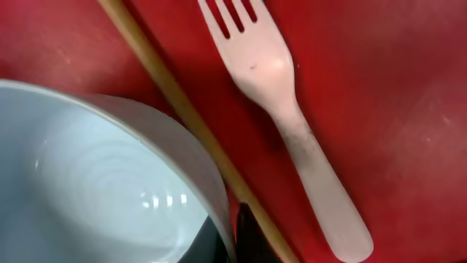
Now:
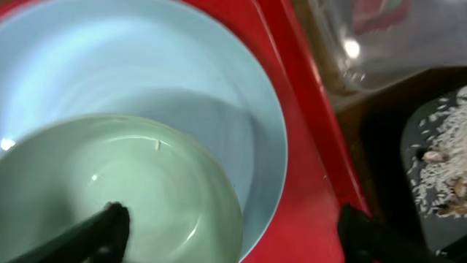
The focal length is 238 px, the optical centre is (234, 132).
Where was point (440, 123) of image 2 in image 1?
out of view
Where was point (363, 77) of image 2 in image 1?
out of view
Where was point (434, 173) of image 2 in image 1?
out of view
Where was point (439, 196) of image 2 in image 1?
out of view
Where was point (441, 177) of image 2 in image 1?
out of view
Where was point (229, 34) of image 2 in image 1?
out of view
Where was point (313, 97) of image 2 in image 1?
out of view
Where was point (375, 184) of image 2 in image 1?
out of view
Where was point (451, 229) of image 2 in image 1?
out of view
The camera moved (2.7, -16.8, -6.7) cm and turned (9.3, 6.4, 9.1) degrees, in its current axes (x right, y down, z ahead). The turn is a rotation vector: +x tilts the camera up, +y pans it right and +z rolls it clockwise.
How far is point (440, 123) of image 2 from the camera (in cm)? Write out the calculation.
In image 1: out of view, so can't triangulate
Depth ≈ 19.1 cm
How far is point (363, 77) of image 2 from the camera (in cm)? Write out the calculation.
In image 1: out of view, so can't triangulate
Depth ≈ 17.1 cm
